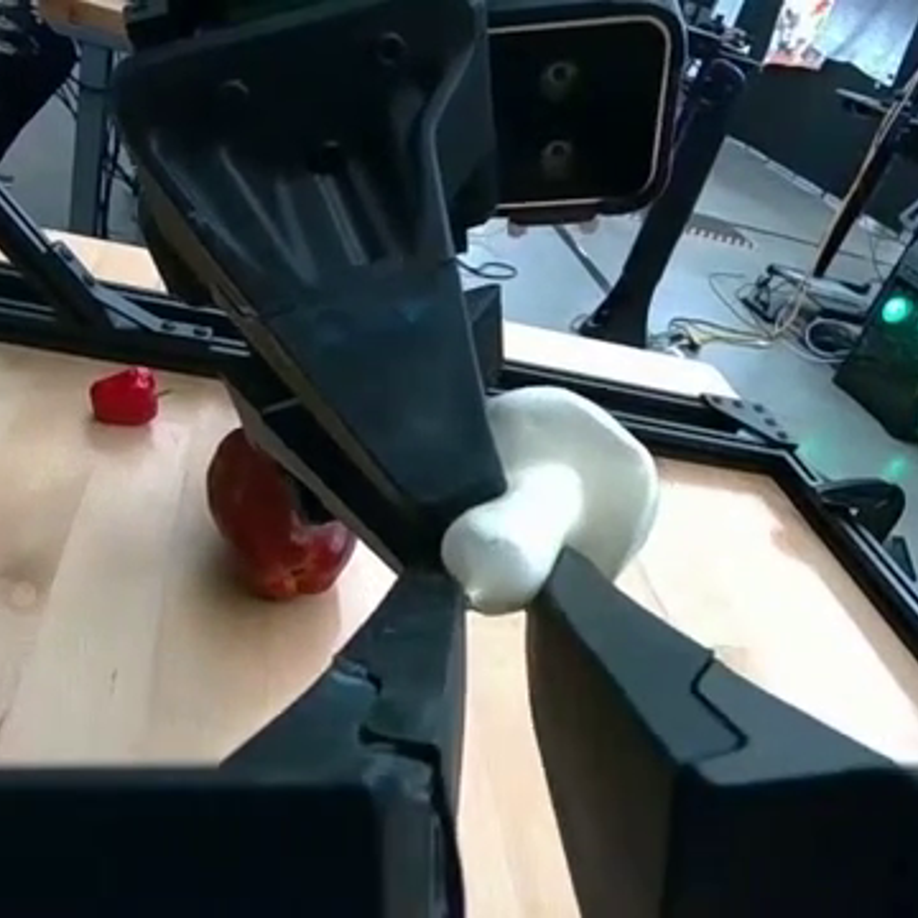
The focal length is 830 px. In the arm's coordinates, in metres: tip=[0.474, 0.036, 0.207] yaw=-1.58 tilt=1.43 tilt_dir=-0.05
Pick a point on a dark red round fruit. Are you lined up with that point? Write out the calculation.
Dark red round fruit: pixel (269, 511)
Going straight down, the gripper lands at: (481, 598)
Error right in the picture ≈ -0.035 m
Error up in the picture ≈ 0.217 m
Picture right, in the arm's axes = (cos(yaw), sin(yaw)) = (cos(-1.58), sin(-1.58)) = (-0.009, -1.000)
Picture up, in the arm's axes = (-sin(yaw), cos(yaw)) = (1.000, -0.009)
Move = error right × picture right + error up × picture up = -0.035 × (-0.009, -1.000) + 0.217 × (1.000, -0.009) = (0.217, 0.033) m
Target = tip + move = (0.474, 0.036) + (0.217, 0.033) = (0.691, 0.069) m
Length of the move = √(0.217² + 0.033²) = 0.219 m
Lined up (within 0.02 m)? 0.219 ≥ 0.02, so no
